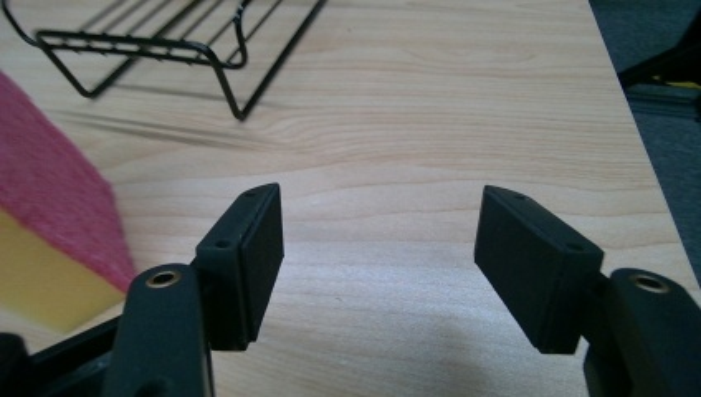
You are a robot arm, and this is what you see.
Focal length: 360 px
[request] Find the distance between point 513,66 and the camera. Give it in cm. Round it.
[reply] 20
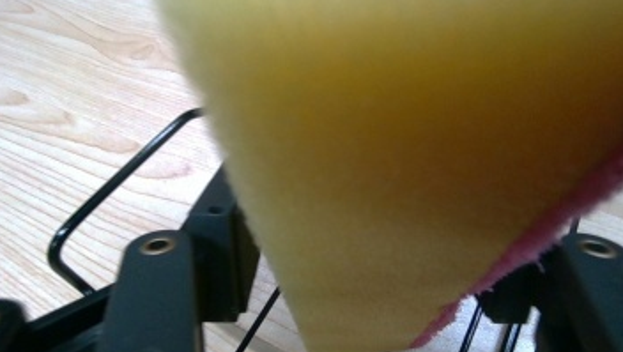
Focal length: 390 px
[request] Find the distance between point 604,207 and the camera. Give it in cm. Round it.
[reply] 16
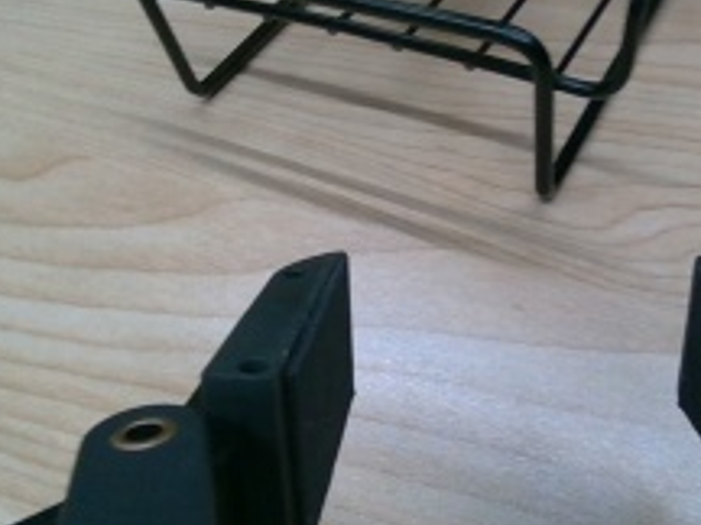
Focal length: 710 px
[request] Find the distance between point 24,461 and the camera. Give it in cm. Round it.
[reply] 15
